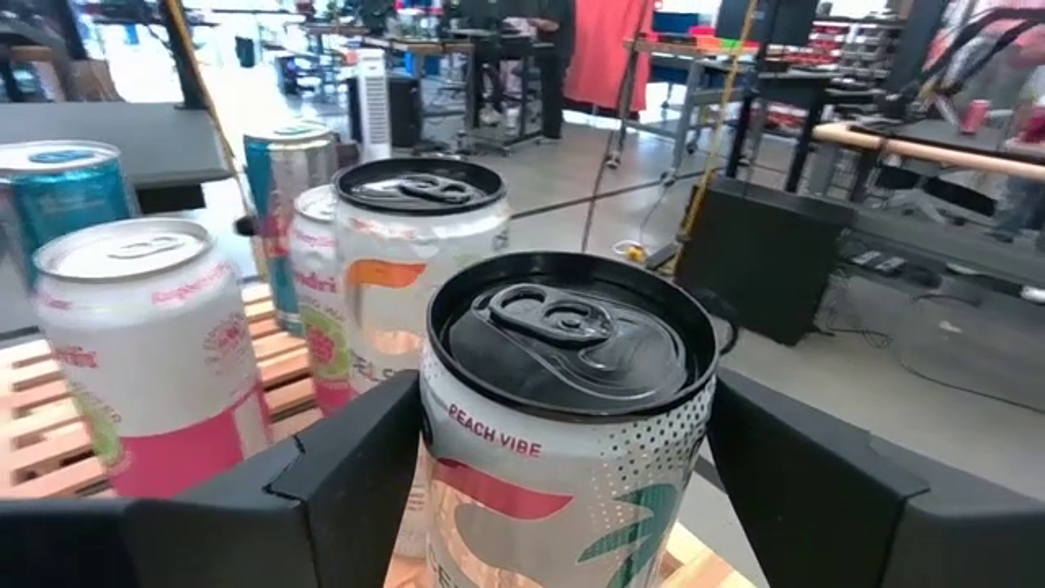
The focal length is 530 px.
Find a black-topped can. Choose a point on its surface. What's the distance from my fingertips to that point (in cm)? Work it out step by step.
Where the fingertips would meet: at (568, 386), depth: about 10.9 cm
Black-topped can: at (562, 407), depth: about 7.8 cm
Forward = object depth - fingertip depth = 7.8 - 10.9 = -3.1 cm
Right of the fingertips: about -0.4 cm
Down from the fingertips: about -0.2 cm
Total distance = sqrt(forward^2 + right^2 + down^2) = sqrt((-3.1)^2 + (-0.4)^2 + (-0.2)^2) = 3.1 cm
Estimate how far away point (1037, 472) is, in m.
1.69
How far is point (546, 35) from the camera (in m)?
4.47
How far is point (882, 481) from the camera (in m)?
0.06
